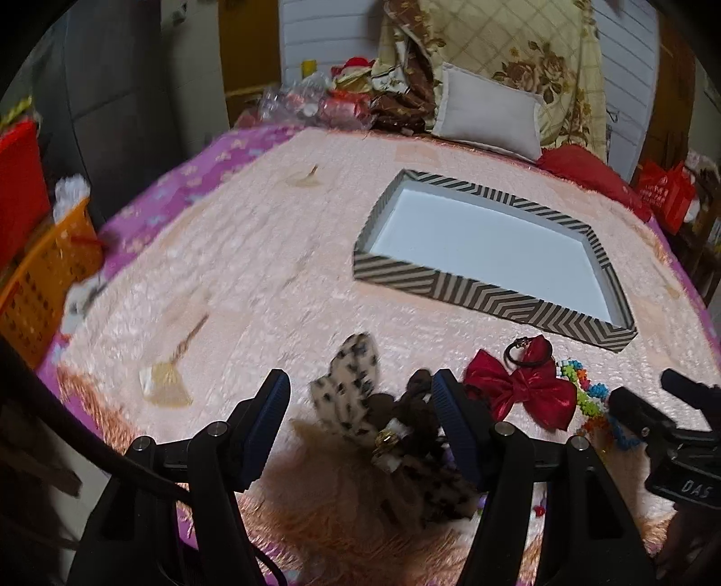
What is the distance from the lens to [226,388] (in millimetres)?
196

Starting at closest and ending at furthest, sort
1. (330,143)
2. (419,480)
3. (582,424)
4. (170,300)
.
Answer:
(419,480) < (582,424) < (170,300) < (330,143)

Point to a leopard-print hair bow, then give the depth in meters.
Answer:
[351,387], 0.160 meters

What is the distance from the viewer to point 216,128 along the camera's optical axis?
115.5 centimetres

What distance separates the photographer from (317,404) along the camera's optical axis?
165 millimetres

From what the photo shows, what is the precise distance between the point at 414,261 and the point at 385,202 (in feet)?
0.311

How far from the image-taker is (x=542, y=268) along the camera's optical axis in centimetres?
29.7

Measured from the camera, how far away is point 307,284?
27.3cm

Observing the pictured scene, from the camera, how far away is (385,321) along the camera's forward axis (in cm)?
24.4

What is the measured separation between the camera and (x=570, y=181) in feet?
1.726

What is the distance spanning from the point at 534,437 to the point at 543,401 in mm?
30

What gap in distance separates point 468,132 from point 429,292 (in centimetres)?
81.0

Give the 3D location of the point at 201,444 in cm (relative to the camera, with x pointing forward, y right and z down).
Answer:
(6.3, -4.6, 4.1)

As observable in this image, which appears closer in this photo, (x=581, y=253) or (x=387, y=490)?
(x=387, y=490)

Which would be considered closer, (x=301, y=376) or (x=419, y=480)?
(x=419, y=480)

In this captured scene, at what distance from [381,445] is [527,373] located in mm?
132

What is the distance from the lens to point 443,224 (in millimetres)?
347

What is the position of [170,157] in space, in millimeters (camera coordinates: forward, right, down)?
(997, -951, -721)
